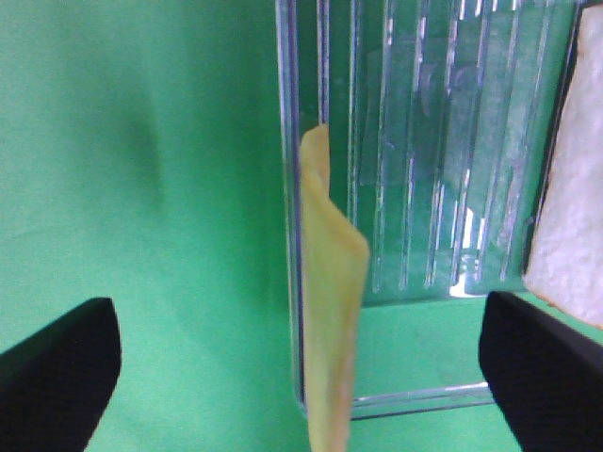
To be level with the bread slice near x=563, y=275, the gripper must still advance 2.0 inches.
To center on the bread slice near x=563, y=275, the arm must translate right.
